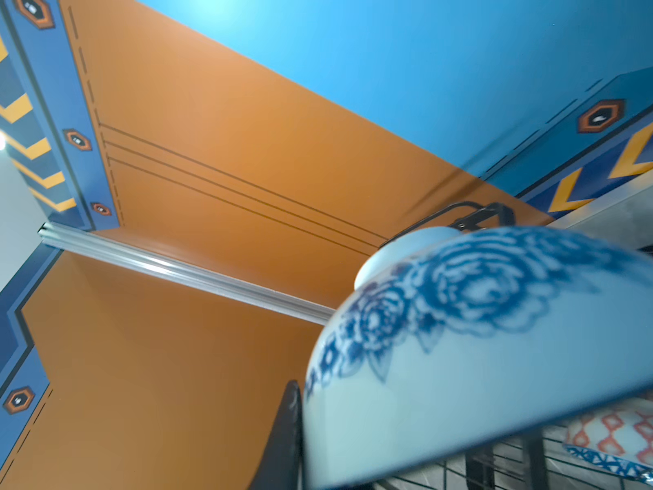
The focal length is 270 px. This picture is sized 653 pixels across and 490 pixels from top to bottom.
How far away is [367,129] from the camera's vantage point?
0.397m

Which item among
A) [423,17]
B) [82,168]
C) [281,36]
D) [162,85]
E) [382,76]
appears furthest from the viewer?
[82,168]

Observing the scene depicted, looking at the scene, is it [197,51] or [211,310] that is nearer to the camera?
[197,51]

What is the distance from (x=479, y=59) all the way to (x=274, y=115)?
26.1cm

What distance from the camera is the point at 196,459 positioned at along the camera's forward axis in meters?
0.625

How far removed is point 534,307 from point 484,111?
397 mm

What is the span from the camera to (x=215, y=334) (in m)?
0.757

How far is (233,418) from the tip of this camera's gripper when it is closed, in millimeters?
734

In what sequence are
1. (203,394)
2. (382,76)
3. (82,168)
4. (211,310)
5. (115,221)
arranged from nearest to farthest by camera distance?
(382,76) → (82,168) → (115,221) → (203,394) → (211,310)

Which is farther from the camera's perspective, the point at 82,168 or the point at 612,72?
the point at 82,168

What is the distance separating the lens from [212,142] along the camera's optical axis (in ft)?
1.429

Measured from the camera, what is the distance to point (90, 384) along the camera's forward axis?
596mm

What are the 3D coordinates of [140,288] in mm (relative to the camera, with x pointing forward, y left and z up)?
(722, 509, -110)

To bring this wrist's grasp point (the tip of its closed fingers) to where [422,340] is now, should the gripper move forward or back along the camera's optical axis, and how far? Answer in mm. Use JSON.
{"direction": "back", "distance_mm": 40}

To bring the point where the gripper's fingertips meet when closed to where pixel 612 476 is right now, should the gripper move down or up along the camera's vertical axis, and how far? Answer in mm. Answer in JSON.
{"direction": "down", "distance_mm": 192}

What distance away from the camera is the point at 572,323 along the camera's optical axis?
4.7 cm

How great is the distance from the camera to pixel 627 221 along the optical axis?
39.5cm

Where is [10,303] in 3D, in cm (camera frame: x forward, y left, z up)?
(59.0, 72.7, -12.5)

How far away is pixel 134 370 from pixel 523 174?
0.878 meters

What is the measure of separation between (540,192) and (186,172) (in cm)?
60.5

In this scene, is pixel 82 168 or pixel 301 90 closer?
pixel 301 90

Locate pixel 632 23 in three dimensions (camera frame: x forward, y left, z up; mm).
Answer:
(285, -301, 205)

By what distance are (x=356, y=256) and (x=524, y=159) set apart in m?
0.359

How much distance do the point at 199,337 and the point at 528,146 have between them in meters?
0.801

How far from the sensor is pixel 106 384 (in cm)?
60.8

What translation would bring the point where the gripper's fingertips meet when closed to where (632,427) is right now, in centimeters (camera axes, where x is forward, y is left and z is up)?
(16.3, -27.0, -9.9)

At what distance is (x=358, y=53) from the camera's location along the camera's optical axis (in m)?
0.320
